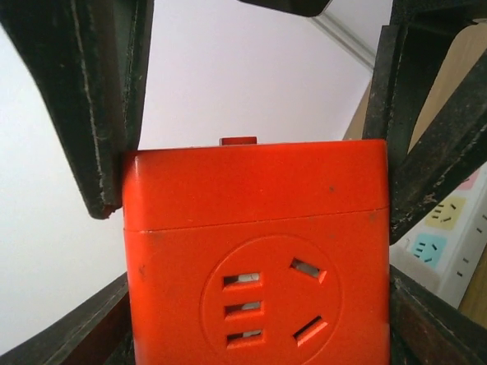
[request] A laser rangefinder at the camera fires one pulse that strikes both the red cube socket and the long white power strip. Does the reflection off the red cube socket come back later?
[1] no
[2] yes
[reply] [1]
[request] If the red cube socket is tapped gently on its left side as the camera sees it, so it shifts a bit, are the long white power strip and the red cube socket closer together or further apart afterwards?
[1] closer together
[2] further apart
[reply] [1]
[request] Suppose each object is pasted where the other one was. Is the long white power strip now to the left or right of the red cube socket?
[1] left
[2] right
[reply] [1]
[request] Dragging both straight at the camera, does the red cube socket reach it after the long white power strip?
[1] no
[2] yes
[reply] [1]
